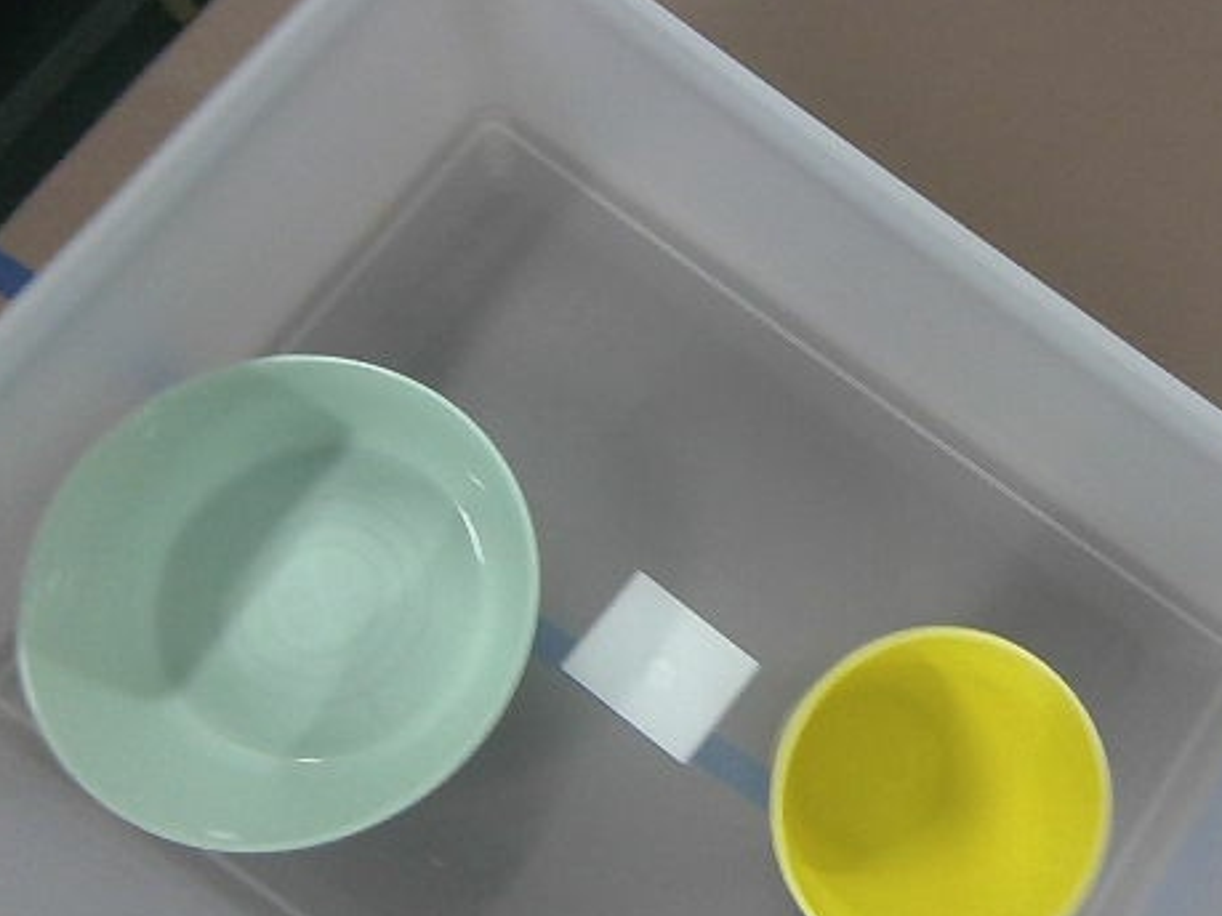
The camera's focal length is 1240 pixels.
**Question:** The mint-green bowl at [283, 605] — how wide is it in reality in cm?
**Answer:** approx. 12.4 cm

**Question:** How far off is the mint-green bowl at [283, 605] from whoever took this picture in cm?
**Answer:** approx. 34.2 cm

